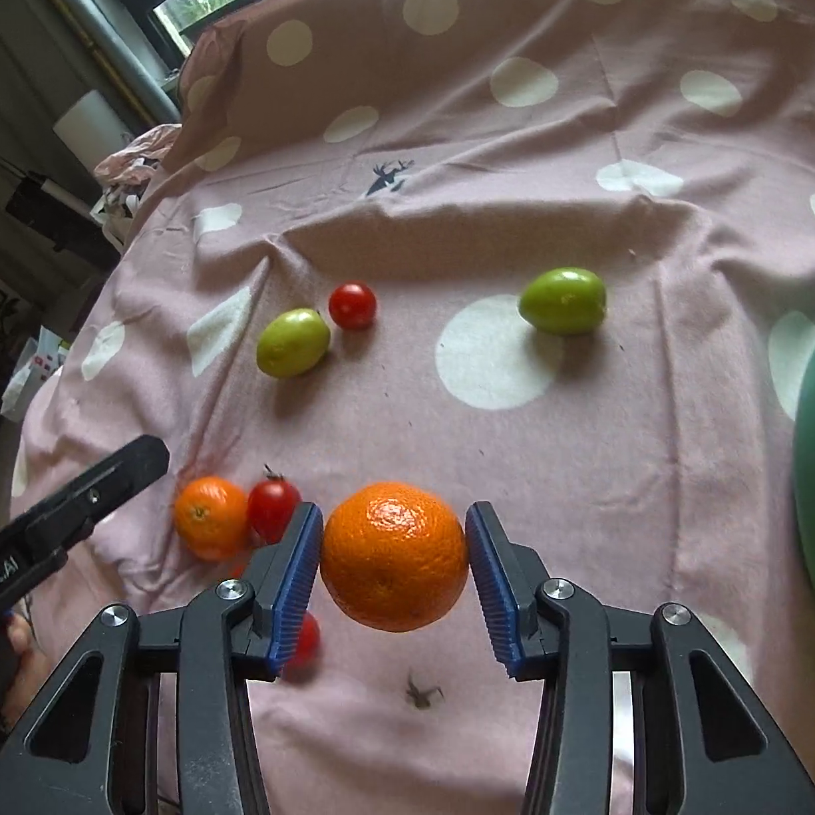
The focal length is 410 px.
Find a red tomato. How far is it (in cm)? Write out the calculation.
Position in the image: (352, 305)
Edges: (328, 306), (376, 306)
Apparent size = 376 - 328 = 48 px
Real size ~ 2.8 cm
Depth = focal length * real size / apparent size = 410 * 2.8 / 48 = 23.9 cm
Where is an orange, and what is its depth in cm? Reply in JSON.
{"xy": [392, 546], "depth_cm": 10.0}
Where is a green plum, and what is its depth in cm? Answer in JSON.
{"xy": [563, 299], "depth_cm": 18.1}
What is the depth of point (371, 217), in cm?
24.4
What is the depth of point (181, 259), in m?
0.360
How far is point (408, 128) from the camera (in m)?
0.329
